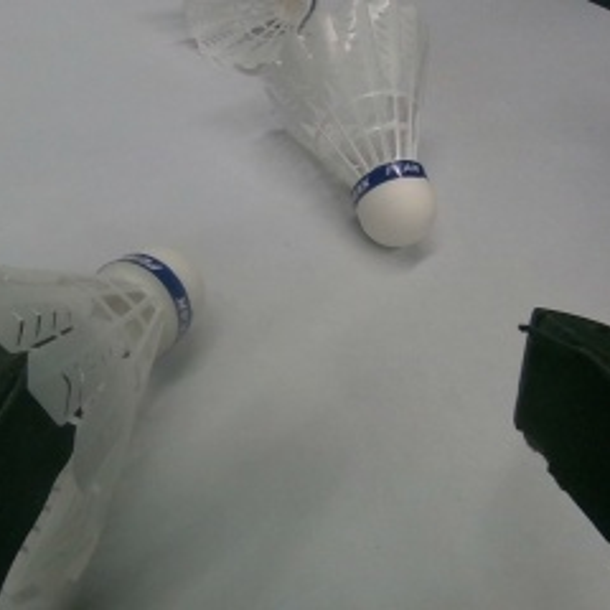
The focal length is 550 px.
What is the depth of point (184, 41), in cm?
27.3
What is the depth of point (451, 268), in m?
0.19
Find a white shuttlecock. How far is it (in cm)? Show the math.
Pixel: (344, 77)
Edges: (288, 127), (420, 121)
Span in the image = sqrt((420 - 288)^2 + (127 - 121)^2) = 132 px
Actual span ≈ 4.8 cm
Depth = focal length * actual span / span in the image = 550 * 4.8 / 132 = 20.0 cm
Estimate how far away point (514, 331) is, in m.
0.18
